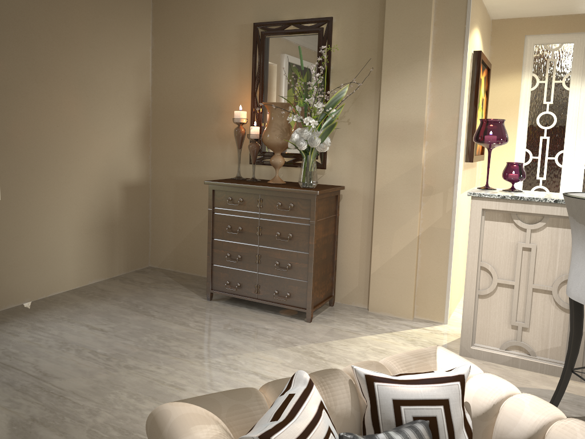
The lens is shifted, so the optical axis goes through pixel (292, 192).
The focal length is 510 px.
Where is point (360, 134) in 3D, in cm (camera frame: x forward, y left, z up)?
(329, -44, 38)

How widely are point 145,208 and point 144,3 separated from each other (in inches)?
63.4

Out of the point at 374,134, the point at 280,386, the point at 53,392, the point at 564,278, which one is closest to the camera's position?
the point at 280,386

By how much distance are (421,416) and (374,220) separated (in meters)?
2.17

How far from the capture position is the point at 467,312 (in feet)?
8.67

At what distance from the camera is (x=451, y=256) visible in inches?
122

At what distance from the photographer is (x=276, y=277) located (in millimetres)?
3159

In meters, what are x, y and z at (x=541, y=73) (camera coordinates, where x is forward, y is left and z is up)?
(3.77, -1.85, 0.88)

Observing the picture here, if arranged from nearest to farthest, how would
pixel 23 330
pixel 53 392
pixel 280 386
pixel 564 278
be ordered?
pixel 280 386, pixel 53 392, pixel 564 278, pixel 23 330

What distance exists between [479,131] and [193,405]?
221 centimetres

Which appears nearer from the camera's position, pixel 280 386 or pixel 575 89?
pixel 280 386

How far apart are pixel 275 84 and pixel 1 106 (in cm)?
171

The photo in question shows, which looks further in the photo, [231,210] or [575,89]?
[575,89]

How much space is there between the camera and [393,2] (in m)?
3.07

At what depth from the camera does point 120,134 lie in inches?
150

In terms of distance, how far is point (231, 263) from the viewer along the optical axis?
130 inches

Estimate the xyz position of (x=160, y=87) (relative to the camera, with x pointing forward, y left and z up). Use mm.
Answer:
(4020, 1051, 835)

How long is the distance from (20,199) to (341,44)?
225cm

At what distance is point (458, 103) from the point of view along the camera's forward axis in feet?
9.86

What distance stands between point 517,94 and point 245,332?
8.77ft

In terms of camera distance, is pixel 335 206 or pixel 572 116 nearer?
pixel 335 206

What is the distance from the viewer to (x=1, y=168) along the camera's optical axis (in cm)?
301

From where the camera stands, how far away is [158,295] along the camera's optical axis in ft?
11.4
